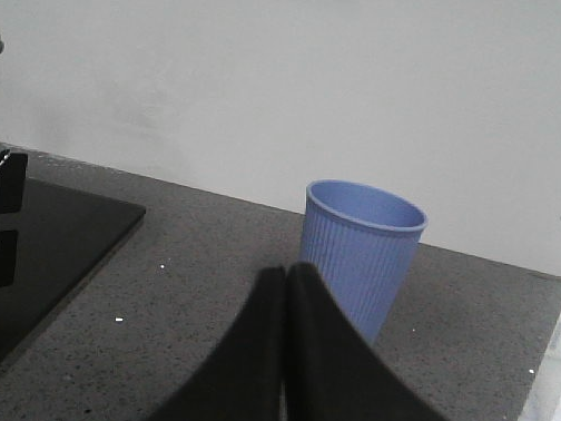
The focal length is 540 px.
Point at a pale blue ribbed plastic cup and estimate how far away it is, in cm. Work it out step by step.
Position in the image: (363, 256)
Opposite edges: (301, 235), (404, 278)
Span in the image = √((404 - 301)² + (278 - 235)²) = 112 px
True span ≈ 7.3 cm
Distance = focal length · true span / span in the image = 540 · 7.3 / 112 = 35.2 cm
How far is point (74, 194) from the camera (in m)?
0.51
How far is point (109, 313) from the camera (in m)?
0.36
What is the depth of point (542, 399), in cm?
37.9
